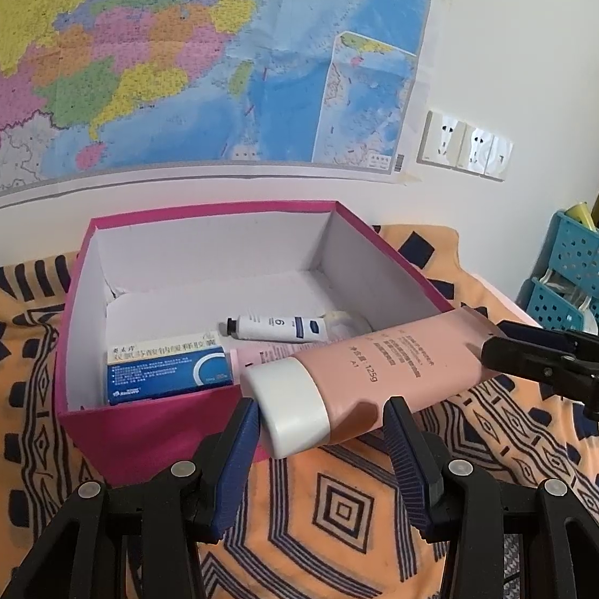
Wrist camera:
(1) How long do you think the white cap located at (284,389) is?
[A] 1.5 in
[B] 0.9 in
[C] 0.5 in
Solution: [A] 1.5 in
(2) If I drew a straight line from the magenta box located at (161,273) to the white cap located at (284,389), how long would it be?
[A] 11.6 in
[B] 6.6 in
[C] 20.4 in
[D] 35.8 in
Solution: [A] 11.6 in
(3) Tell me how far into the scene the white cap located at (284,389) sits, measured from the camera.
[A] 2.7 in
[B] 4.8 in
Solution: [B] 4.8 in
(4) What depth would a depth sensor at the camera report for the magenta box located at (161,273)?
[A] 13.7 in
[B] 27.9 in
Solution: [A] 13.7 in
